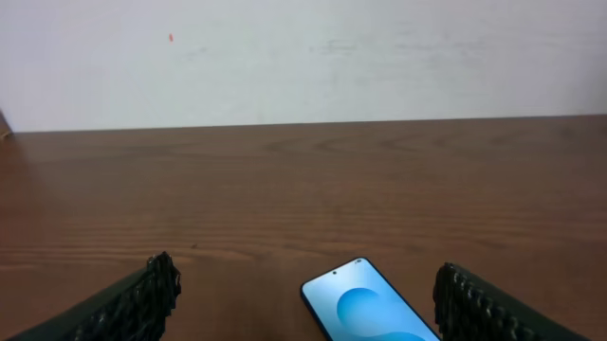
Of the spot at x=231, y=288 and the spot at x=8, y=62, which is a longer way from the camera?
I think the spot at x=8, y=62.

How far are the spot at x=551, y=209 and the spot at x=20, y=257 from each other? Use mm.
It's about 609mm.

Which is closer: the spot at x=551, y=209, the spot at x=170, y=103?
It's the spot at x=551, y=209.

Give me the direct distance from the spot at x=170, y=103 to the spot at x=190, y=233. Use mm.
Looks like 336mm.

